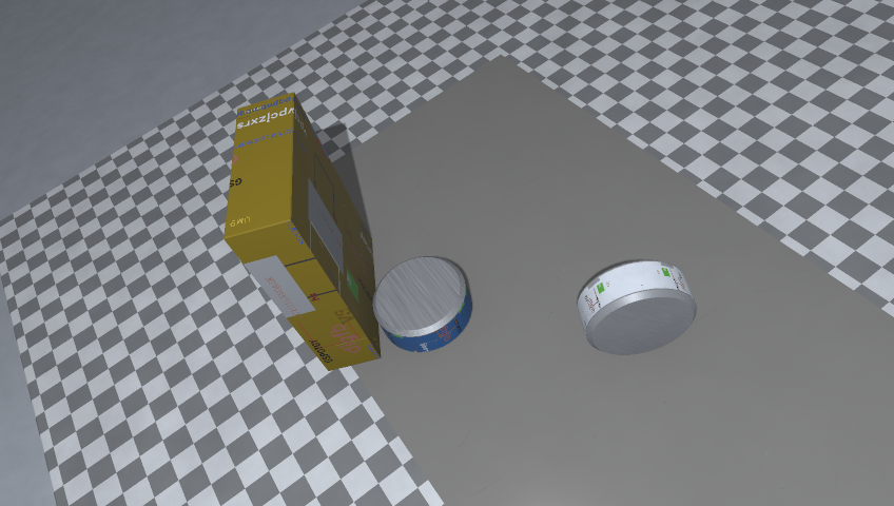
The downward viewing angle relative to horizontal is 50°.
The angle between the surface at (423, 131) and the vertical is 90°.
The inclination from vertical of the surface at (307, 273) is 0°.
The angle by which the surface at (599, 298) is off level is 40°.
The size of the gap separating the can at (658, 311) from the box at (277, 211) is 17.8cm.
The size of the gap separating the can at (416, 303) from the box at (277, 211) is 0.5cm.
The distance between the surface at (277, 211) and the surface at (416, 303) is 16.9cm.
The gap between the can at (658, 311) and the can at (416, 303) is 10.0cm.
